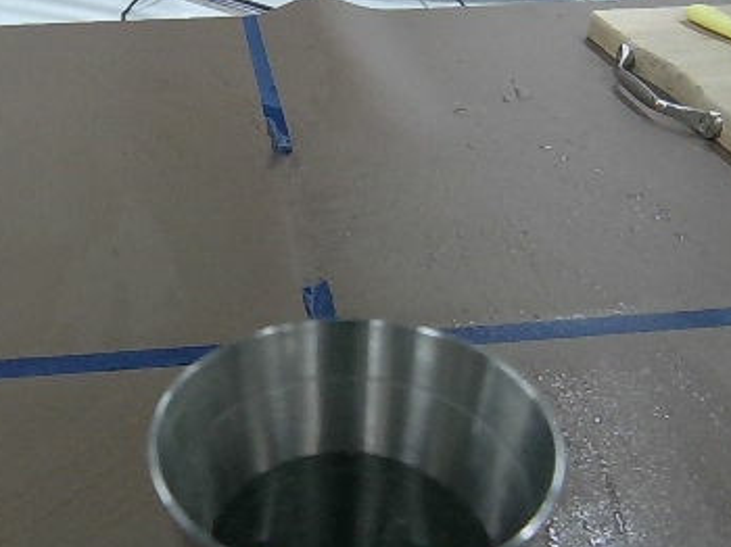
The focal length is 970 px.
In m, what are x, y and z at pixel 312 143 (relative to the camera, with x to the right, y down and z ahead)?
(-0.026, -0.065, 0.481)

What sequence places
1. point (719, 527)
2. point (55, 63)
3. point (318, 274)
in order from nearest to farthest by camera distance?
point (719, 527)
point (318, 274)
point (55, 63)

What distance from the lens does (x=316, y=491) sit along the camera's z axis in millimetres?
141

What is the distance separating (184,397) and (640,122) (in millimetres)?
428

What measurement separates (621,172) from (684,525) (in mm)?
223

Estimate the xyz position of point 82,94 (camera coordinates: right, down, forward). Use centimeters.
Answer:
(-15.9, -10.0, 53.3)

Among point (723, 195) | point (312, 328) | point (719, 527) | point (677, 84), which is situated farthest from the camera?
point (677, 84)

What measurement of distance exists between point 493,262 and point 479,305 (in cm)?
3.2

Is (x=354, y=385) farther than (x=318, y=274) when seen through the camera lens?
No

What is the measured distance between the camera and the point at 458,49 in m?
0.610

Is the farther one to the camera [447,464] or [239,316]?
[239,316]

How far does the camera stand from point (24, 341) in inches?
13.02

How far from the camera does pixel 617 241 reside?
1.318 ft

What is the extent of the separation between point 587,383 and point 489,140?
19.5 cm

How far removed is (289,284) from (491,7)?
0.395 meters

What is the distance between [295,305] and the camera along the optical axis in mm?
355

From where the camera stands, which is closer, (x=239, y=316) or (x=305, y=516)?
(x=305, y=516)

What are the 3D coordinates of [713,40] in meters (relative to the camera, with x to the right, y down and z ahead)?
(0.201, -0.135, 0.573)

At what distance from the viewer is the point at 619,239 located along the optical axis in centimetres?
40.3

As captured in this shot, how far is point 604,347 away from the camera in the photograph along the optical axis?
33.7 cm

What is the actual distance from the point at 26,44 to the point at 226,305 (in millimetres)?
345

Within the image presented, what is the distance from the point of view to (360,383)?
139 millimetres

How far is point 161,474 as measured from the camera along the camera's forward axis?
112mm
